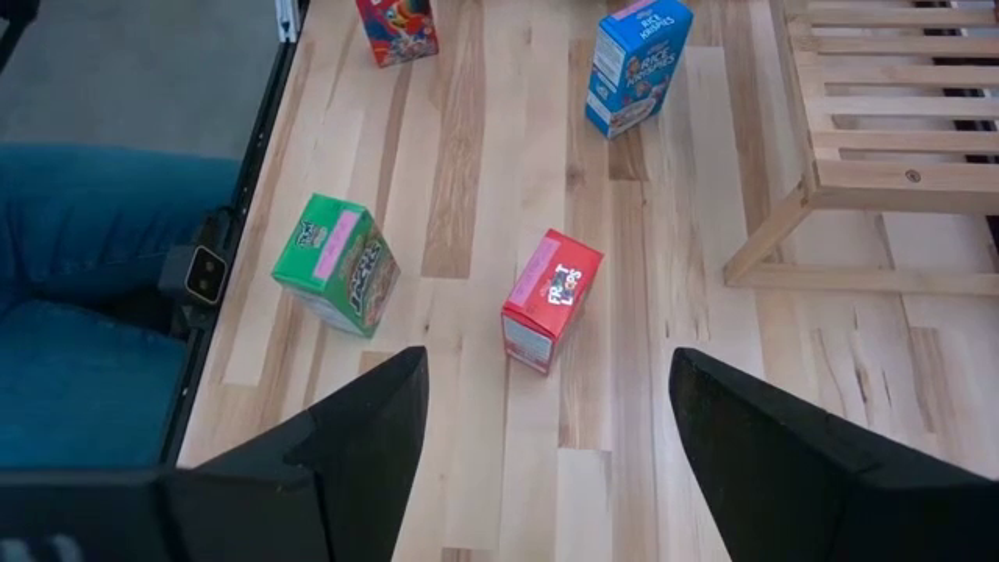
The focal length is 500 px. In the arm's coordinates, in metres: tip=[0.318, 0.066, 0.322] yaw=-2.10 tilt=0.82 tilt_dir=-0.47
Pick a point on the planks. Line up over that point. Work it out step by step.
Planks: at (903, 141)
Spot straight below the gripper: (541, 488)
Error right in the image: about 0.237 m
Error up in the image: about 0.194 m
Image right, in the arm's axes = (cos(yaw), sin(yaw)) = (cos(-2.10), sin(-2.10)) = (-0.505, -0.863)
Image up, in the arm's axes = (-sin(yaw), cos(yaw)) = (0.863, -0.505)
Move = error right * image right + error up * image up = 0.237 * (-0.505, -0.863) + 0.194 * (0.863, -0.505) = (0.048, -0.303) m
Target = tip + move = (0.318, 0.066) + (0.048, -0.303) = (0.366, -0.237) m
Distance to move = sqrt(0.048^2 + (-0.303)^2) = 0.307 m
Lined up already (within 0.02 m)? 0.307 >= 0.02, so no
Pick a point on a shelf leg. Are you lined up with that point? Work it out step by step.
Shelf leg: at (771, 239)
Spot straight below the gripper: (541, 488)
Error right in the image: about 0.184 m
Error up in the image: about 0.174 m
Image right, in the arm's axes = (cos(yaw), sin(yaw)) = (cos(-2.10), sin(-2.10)) = (-0.505, -0.863)
Image up, in the arm's axes = (-sin(yaw), cos(yaw)) = (0.863, -0.505)
Move = error right * image right + error up * image up = 0.184 * (-0.505, -0.863) + 0.174 * (0.863, -0.505) = (0.057, -0.247) m
Target = tip + move = (0.318, 0.066) + (0.057, -0.247) = (0.375, -0.181) m
Distance to move = sqrt(0.057^2 + (-0.247)^2) = 0.253 m
Lined up (within 0.02 m)? 0.253 >= 0.02, so no
